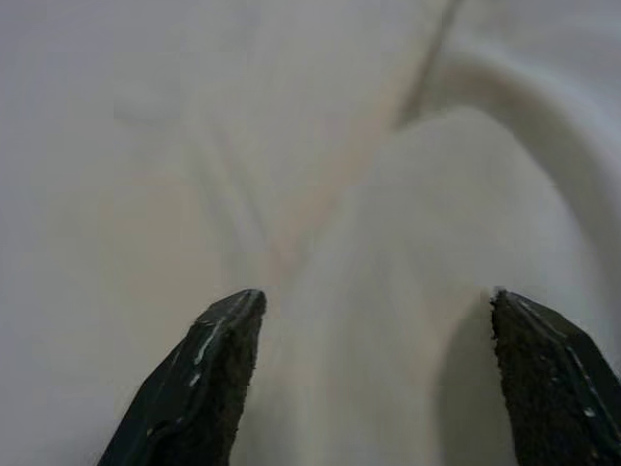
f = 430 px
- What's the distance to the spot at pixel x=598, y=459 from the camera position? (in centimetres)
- 6.5 centimetres or so.
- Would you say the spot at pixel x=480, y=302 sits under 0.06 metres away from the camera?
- No
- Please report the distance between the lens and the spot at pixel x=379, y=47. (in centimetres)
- The depth is 34.1 centimetres.
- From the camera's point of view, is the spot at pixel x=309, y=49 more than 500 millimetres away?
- No
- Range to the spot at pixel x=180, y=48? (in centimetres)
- It's 34.7 centimetres away.
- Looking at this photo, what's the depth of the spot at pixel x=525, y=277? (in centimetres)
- I'd estimate 11.1 centimetres.
